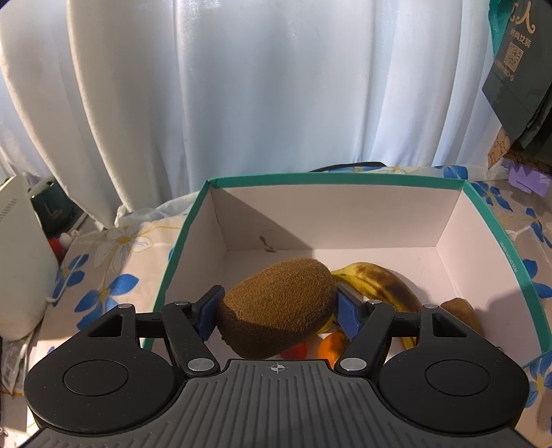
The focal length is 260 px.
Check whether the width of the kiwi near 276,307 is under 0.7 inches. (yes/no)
No.
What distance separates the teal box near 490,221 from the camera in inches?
7.5 inches.
